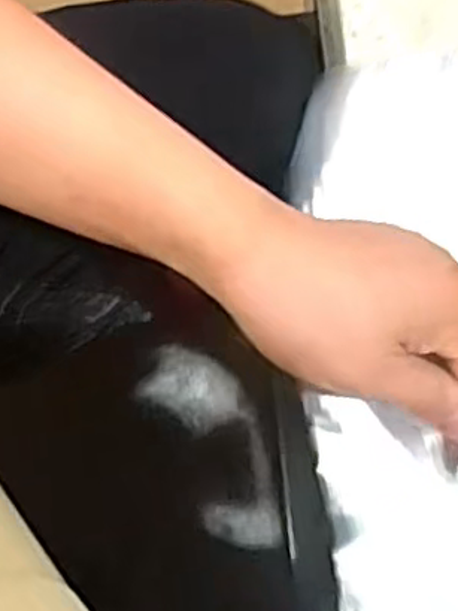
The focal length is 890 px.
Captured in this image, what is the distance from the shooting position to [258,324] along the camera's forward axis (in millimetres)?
349

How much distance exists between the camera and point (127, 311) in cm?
52.8

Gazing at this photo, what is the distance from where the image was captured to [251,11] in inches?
18.04

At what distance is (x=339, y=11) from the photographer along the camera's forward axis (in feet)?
1.490

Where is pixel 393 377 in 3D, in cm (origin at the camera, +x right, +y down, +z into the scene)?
(6.2, 2.5, 35.6)

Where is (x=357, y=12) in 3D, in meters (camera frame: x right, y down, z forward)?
(0.066, -0.152, 0.453)

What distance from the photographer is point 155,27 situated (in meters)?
0.462

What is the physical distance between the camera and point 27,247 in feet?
1.401

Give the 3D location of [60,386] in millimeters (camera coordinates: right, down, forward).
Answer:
(-197, 90, 1045)

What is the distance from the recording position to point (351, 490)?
410 mm

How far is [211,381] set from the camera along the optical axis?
1.044 metres

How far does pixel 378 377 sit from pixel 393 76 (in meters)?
0.158

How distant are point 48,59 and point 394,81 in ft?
0.601

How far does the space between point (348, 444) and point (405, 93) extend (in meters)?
0.166

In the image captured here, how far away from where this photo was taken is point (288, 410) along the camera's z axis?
1.041 metres
